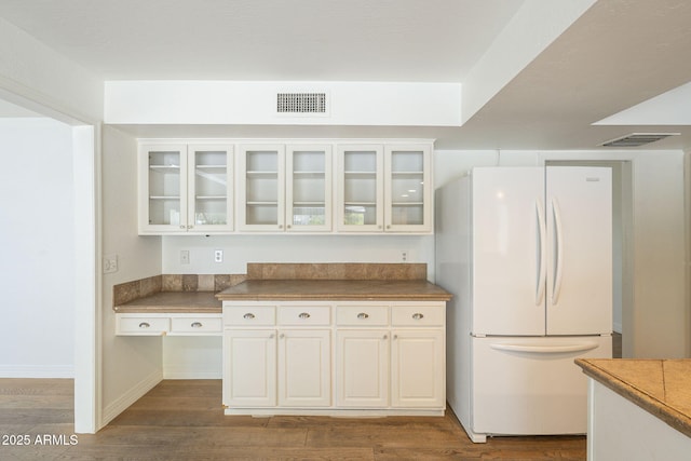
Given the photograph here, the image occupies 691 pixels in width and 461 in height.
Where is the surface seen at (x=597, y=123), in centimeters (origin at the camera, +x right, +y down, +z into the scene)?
(181, -77, 238)

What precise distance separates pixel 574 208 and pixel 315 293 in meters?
1.85

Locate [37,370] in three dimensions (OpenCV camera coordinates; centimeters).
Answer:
(-285, 130, 306)

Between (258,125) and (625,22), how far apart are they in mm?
2043

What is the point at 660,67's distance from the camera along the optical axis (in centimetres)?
155

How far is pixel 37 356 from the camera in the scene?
306 centimetres

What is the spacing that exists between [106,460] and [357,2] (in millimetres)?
2947

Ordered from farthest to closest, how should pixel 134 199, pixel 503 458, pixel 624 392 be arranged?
pixel 134 199, pixel 503 458, pixel 624 392

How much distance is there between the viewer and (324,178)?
2.78m

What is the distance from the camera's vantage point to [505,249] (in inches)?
86.0

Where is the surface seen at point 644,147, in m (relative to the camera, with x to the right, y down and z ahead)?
(2.72, -0.76, 3.01)

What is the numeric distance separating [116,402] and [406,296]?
7.57 ft

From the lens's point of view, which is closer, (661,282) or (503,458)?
(503,458)

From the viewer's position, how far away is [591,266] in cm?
217

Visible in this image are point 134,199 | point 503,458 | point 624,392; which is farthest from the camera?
point 134,199

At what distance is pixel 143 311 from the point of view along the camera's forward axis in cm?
249

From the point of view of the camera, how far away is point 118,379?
2514 mm

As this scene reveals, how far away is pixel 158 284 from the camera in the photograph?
304cm

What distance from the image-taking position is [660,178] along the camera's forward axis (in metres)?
3.12

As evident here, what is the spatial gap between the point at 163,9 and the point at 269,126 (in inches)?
37.3

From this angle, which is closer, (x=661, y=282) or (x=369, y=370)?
(x=369, y=370)

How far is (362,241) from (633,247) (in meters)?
2.59

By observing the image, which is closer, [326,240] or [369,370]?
[369,370]
